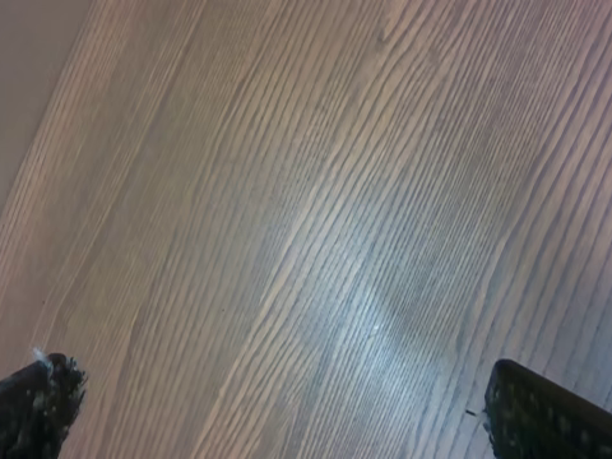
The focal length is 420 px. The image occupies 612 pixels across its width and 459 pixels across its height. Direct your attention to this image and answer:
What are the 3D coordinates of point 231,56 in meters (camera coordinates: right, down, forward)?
(-0.080, -0.186, 0.441)

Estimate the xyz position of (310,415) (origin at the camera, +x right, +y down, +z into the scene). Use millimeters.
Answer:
(4, 165, 367)

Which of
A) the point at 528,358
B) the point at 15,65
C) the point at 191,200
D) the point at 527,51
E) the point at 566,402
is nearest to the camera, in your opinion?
the point at 566,402

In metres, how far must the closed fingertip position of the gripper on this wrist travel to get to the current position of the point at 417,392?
0.285

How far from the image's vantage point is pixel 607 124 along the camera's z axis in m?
0.329

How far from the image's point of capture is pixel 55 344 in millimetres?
462

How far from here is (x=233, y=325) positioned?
0.400 meters

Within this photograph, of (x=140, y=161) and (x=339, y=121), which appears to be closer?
(x=339, y=121)

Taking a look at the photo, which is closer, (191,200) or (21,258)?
(191,200)

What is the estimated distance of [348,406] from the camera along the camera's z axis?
359 mm

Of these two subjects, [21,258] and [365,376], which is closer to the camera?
[365,376]

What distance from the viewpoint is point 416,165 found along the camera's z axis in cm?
36.9

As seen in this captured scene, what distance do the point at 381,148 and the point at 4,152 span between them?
18.12 inches

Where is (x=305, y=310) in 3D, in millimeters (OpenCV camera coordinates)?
(-1, 74, 381)

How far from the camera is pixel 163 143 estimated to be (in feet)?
1.487

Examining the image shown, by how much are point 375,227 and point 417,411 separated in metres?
0.157

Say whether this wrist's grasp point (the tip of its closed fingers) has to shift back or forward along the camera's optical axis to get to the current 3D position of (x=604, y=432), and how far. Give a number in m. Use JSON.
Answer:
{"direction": "back", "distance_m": 0.028}

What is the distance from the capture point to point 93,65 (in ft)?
1.640

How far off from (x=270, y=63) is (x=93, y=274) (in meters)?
0.305

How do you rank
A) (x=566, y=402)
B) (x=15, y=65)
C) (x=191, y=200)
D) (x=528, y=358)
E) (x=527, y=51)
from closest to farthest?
1. (x=566, y=402)
2. (x=528, y=358)
3. (x=527, y=51)
4. (x=191, y=200)
5. (x=15, y=65)

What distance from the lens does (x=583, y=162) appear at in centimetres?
33.1

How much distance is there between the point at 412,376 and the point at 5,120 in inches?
21.18

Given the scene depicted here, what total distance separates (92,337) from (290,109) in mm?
328

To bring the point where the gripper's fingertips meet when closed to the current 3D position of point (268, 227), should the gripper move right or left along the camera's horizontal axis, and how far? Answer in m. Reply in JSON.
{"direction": "left", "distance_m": 0.033}

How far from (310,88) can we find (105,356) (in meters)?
0.357

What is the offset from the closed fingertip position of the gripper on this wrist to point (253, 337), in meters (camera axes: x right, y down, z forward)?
(-0.046, 0.068, 0.298)

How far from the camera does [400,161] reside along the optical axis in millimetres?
373
